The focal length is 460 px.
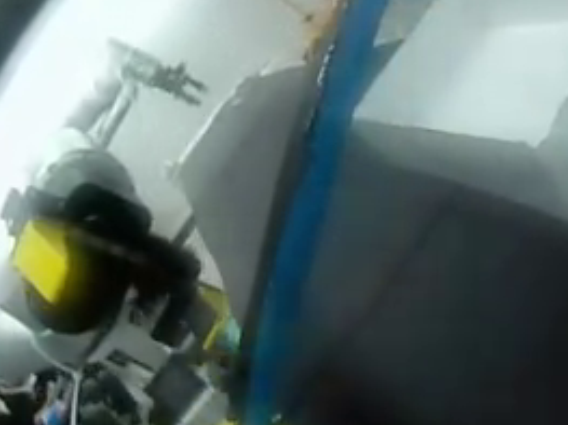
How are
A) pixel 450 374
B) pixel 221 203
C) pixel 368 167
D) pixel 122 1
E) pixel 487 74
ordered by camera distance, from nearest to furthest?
1. pixel 450 374
2. pixel 487 74
3. pixel 368 167
4. pixel 221 203
5. pixel 122 1

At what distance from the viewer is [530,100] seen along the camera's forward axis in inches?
14.51

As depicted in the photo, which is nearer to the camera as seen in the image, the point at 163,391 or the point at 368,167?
the point at 368,167

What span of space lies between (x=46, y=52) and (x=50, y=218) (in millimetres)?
4342

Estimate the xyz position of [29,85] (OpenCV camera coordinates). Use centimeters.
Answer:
(-237.3, -126.6, 372.7)

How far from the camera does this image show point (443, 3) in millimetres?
614

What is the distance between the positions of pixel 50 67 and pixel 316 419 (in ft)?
14.08

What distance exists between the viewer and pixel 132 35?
156.95 inches

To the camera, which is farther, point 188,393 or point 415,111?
point 188,393

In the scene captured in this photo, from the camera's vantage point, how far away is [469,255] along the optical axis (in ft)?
1.48

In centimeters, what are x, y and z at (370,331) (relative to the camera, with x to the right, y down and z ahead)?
(10.1, 13.6, 51.1)

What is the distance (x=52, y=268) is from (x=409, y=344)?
0.37m

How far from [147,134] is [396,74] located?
13.045 feet

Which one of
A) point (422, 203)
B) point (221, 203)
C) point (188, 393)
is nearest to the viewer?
point (422, 203)

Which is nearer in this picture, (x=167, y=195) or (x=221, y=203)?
(x=221, y=203)

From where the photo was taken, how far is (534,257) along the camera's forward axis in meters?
0.38

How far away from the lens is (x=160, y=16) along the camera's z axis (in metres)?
4.03

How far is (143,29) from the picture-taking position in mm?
4005

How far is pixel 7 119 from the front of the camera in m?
3.70

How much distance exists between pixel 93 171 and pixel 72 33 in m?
4.26

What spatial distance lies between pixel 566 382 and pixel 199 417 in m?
1.77

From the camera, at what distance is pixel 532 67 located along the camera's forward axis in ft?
1.25

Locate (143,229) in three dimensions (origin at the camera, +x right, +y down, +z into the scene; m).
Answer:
(-0.095, 0.011, 0.300)
